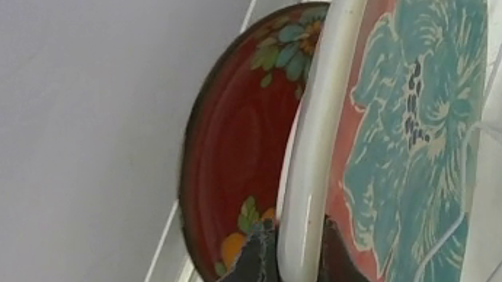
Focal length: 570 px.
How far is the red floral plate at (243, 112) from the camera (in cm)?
25.0
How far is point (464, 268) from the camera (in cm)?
32.1
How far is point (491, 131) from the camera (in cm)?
33.1
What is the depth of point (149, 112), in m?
0.39
